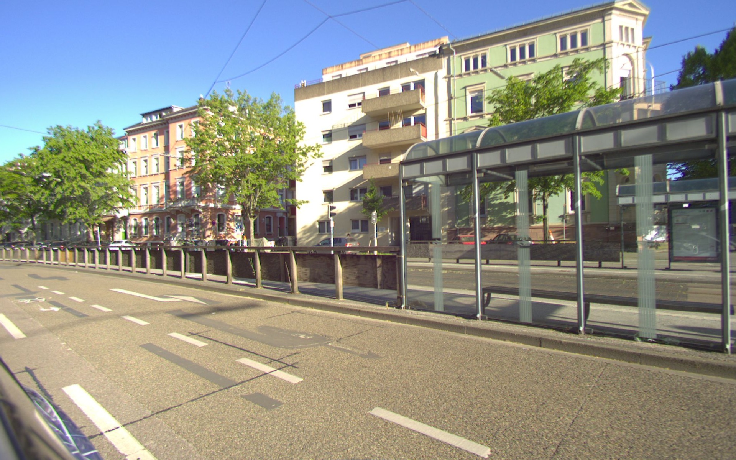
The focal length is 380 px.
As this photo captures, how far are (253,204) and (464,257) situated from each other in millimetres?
23518

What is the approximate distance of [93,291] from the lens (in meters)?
10.6

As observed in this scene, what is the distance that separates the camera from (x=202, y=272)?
11420 mm

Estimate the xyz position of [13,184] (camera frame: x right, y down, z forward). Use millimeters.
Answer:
(-44952, -5552, 49241)

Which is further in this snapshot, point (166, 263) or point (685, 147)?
point (166, 263)

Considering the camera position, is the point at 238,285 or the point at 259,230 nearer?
the point at 238,285

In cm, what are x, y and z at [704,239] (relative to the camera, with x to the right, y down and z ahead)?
(1146, 36, 1279)

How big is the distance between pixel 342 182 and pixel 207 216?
17.3m

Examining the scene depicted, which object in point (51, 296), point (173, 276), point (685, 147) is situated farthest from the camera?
point (173, 276)

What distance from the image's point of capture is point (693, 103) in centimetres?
408

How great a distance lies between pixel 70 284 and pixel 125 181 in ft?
123

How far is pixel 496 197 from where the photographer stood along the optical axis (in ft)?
94.3

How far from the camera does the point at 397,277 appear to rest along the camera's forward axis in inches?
268

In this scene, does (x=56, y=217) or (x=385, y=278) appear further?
(x=56, y=217)

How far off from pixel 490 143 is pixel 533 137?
2.01 feet

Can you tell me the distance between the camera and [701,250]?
1281 centimetres

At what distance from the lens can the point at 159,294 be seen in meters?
9.50

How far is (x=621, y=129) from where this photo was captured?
4548 mm

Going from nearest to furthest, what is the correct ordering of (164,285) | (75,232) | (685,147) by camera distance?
(685,147), (164,285), (75,232)

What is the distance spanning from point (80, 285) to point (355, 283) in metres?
10.2

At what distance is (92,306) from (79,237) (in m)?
59.7

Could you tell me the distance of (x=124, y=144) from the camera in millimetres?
52193

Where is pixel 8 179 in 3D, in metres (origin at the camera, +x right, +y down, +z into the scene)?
(-51.67, -6.99, 55.84)
